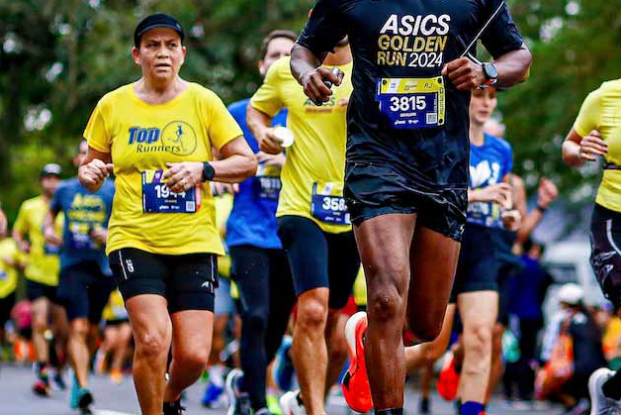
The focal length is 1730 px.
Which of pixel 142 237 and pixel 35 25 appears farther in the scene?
pixel 35 25

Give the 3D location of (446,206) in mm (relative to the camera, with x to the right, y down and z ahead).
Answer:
(547, -4, 6958)

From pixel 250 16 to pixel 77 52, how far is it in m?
3.25

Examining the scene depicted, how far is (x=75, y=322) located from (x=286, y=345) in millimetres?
1832

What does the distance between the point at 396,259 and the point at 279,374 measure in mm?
8907

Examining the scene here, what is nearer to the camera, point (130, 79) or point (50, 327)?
point (50, 327)

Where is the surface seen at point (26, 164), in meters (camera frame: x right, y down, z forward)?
(-7.54, -1.14, 46.61)

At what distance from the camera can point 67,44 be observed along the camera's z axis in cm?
3200

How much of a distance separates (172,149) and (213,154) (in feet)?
0.91

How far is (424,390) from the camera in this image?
55.3ft

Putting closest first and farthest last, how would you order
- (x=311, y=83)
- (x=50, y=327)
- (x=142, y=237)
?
(x=311, y=83), (x=142, y=237), (x=50, y=327)

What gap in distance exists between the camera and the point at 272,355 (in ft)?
35.4

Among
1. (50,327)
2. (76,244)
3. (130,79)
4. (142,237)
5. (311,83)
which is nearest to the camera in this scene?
(311,83)

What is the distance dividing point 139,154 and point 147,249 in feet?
1.66

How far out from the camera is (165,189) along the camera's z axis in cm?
854

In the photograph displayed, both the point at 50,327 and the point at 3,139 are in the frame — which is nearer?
the point at 50,327

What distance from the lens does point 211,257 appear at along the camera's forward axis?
8.71 meters

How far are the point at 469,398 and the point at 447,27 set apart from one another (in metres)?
3.87

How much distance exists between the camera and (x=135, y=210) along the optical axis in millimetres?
8627

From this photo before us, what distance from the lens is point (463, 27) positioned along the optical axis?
6988 mm

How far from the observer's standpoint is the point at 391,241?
6826mm

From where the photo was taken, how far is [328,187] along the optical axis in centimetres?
939

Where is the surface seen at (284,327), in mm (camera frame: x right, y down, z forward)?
(-161, 738, 10744)
